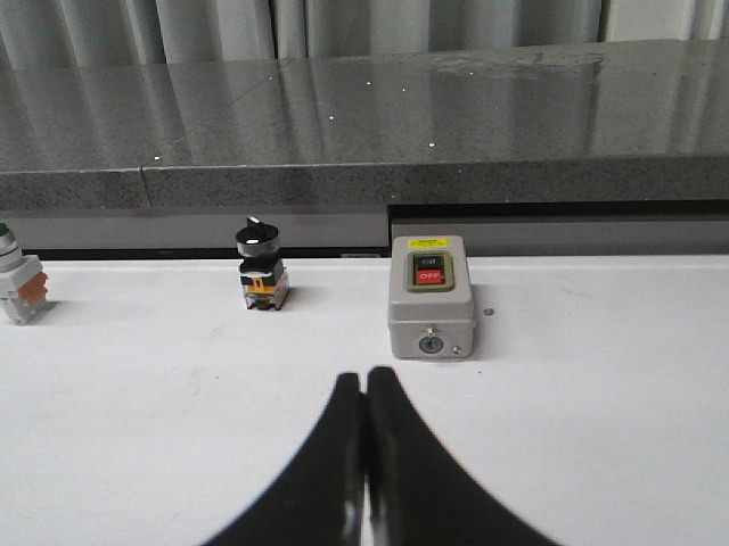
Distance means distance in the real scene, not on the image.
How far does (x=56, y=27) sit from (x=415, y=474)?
131.8 centimetres

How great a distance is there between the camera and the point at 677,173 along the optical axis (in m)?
0.452

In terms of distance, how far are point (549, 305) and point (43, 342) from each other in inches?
15.69

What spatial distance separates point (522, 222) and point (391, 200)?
120 millimetres

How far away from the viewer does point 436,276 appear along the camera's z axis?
39.1 centimetres

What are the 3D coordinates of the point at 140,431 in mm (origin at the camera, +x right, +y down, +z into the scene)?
(-137, 107, 352)

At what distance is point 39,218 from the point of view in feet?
1.822

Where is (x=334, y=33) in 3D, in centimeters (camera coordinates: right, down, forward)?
(-4.9, -42.1, 104.8)

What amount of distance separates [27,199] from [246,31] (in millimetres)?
632

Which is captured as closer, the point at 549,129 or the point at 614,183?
the point at 614,183

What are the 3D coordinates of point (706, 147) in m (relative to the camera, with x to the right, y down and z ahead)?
(0.281, -0.092, 0.460)

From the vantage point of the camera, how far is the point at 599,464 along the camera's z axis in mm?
306

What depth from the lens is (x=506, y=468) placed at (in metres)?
0.309

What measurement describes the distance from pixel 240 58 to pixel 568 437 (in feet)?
3.124

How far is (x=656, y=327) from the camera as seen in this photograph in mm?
410

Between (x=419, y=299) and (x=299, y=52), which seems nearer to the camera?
(x=419, y=299)

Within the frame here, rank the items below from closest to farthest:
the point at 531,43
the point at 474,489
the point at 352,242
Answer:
the point at 474,489
the point at 352,242
the point at 531,43

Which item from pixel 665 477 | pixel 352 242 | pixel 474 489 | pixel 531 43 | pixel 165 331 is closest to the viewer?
pixel 474 489

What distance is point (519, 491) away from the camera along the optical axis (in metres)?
0.295

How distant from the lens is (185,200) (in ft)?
1.696

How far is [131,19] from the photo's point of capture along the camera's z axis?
1.063 meters

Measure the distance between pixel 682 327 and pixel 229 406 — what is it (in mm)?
324

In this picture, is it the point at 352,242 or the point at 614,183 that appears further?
the point at 352,242
